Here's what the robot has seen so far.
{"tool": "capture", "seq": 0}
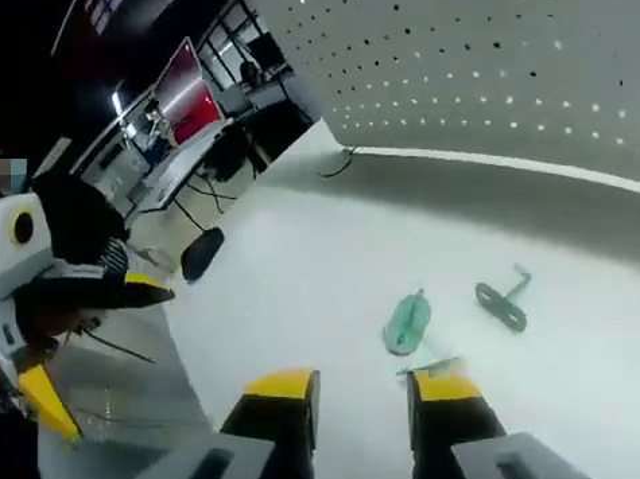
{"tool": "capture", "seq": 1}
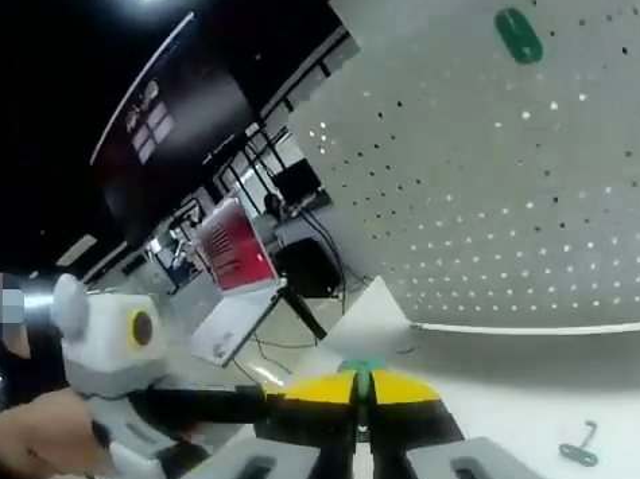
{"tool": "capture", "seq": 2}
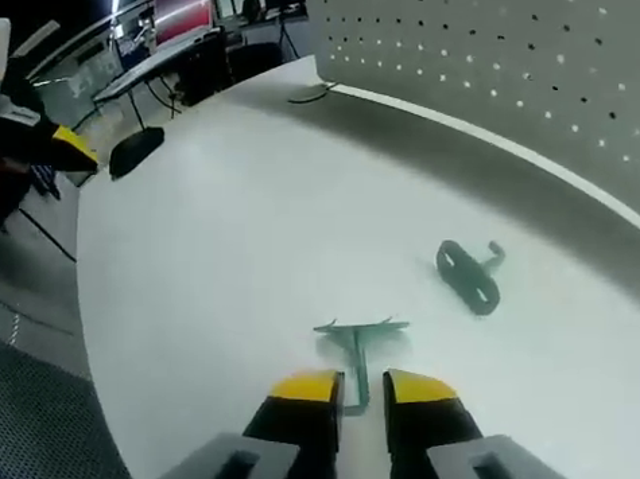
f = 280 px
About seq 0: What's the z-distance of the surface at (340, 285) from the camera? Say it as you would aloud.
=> Twenty-six centimetres.
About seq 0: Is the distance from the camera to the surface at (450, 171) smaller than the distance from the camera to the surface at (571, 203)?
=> No.
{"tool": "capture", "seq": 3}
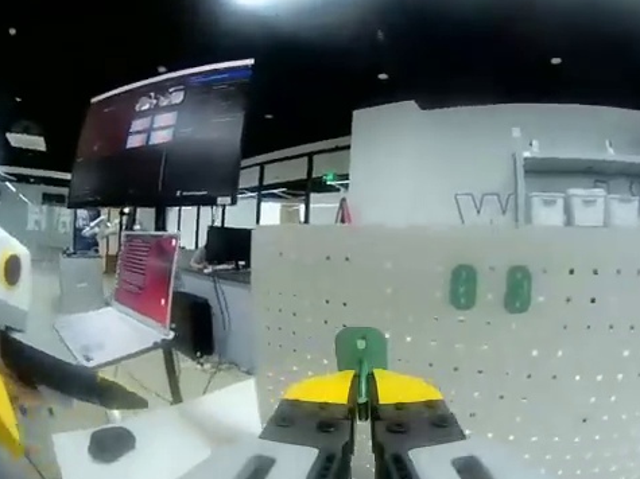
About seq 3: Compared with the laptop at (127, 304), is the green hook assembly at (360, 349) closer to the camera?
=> Yes.
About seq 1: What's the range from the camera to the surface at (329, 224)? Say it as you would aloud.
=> Two hundred fifty-one centimetres.
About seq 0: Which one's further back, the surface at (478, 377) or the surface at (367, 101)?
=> The surface at (367, 101).
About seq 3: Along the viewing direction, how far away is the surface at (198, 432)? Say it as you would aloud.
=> Forty centimetres.
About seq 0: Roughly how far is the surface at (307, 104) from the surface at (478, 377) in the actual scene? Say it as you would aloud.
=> Two hundred forty-nine centimetres.
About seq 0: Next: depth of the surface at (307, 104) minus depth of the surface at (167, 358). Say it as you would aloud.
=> One hundred ninety-seven centimetres.
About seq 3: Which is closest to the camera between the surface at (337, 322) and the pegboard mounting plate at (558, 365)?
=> The pegboard mounting plate at (558, 365).
